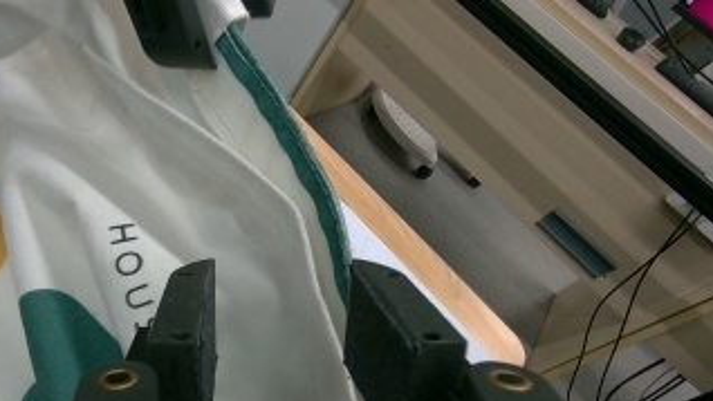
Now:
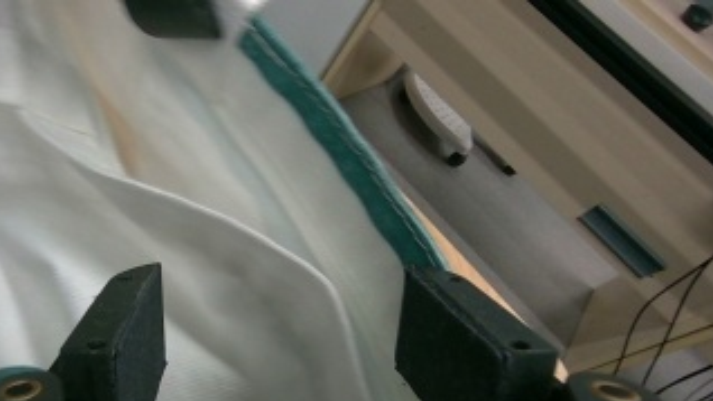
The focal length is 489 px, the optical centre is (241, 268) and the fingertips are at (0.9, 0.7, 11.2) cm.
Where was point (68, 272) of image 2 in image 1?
[86, 208]
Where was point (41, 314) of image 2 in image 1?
[64, 248]
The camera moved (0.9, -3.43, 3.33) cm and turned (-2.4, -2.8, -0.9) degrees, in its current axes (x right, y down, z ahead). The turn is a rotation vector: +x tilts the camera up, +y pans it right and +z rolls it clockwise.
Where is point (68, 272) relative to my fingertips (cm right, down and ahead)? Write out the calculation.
In image 1: (86, 208)
Lens distortion: small
With the camera's turn undone = (86, 208) rotated by (2.4, 2.8, 0.9) degrees = (112, 186)
Parallax in y = 186 - 272 = -86 px
Pixels from centre = 186 - 268 = -82 px
Depth = (focal length · move down - pixels from centre · move ahead) / parallax = (489 · (-3.43) - (-82) · 3.33) / (-86) = (-1677.27 - (-273.06)) / (-86) = -1404.21 / (-86) = 16.3 cm
Right of the camera = (x - centre x) · depth / focal length = (68 - 241) · 16.3 / 489 = -5.8 cm
Down from the camera = (y - centre y) · depth / focal length = (272 - 268) · 16.3 / 489 = 0.1 cm
Offset = (right, down, depth) - fingertips = (-5.8, 0.1, 16.3) - (0.9, 0.7, 11.2) = (-6.7, -0.6, 5.1) cm
Would closing now pinch that exact spot? no
